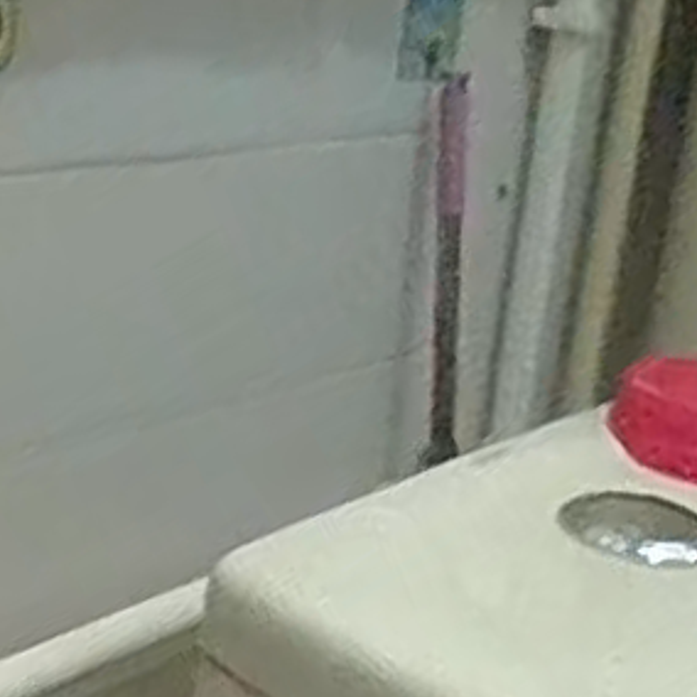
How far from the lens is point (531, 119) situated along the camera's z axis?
1046 millimetres

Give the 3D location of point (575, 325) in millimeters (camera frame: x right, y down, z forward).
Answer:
(165, -18, 1127)

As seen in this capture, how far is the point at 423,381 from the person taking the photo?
0.968 m

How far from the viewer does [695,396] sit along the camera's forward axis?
29.89 inches

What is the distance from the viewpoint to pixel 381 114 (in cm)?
90.7

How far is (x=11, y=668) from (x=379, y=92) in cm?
44.1

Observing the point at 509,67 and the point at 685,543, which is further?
the point at 509,67

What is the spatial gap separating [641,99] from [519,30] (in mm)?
110

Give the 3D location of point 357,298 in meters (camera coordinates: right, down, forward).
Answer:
(0.005, -0.032, 0.944)

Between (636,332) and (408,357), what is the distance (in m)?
0.267

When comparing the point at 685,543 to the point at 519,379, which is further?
the point at 519,379

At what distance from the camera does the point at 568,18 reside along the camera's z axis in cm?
102.9

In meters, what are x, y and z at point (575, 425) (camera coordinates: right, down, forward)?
(0.115, 0.039, 0.786)

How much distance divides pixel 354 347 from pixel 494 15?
26.8 centimetres

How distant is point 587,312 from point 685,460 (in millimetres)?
382

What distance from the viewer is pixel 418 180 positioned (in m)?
0.935

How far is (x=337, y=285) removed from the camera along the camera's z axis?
0.940m

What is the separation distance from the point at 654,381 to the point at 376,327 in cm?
22.7

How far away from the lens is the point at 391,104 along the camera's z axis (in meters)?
0.907

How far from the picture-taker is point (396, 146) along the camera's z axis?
918 millimetres
